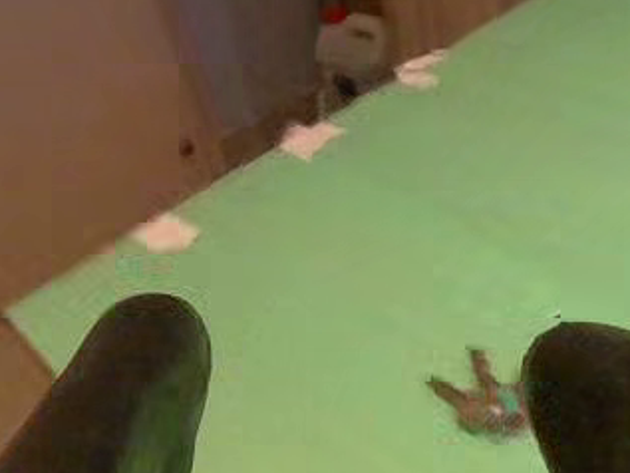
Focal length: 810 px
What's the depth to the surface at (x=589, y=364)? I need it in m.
0.089
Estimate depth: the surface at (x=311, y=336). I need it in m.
0.449
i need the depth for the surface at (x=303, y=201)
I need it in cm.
56.4
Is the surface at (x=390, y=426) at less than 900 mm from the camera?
Yep.
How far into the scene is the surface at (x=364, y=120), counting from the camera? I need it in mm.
640
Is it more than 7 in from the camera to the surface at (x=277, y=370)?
Yep.
